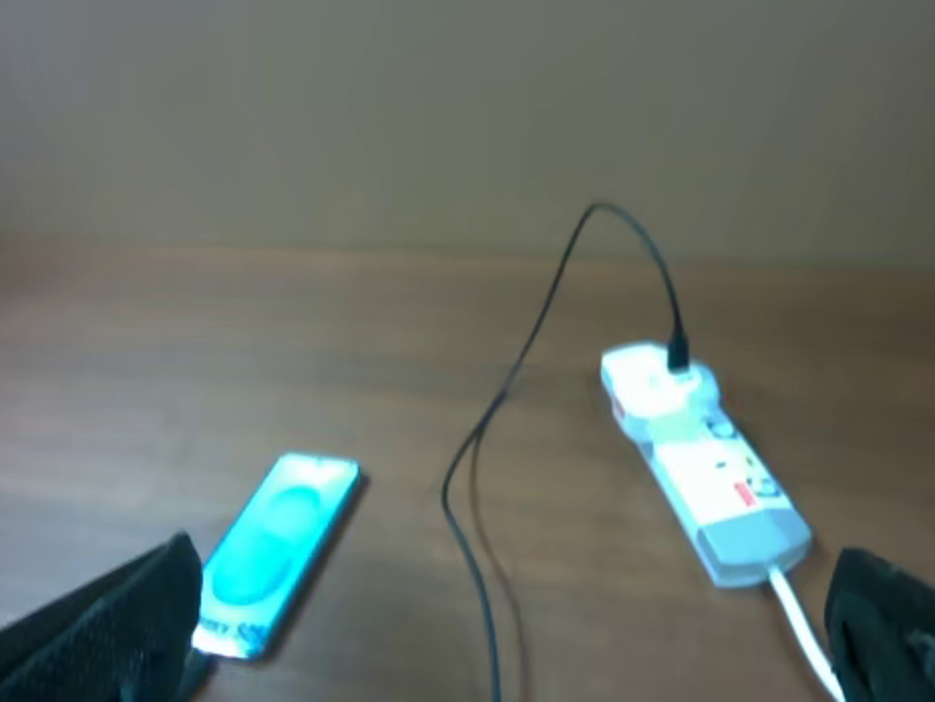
Input: Please estimate the fingertips' distance from the white adapter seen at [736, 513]. Give it in m.
Output: 0.335 m
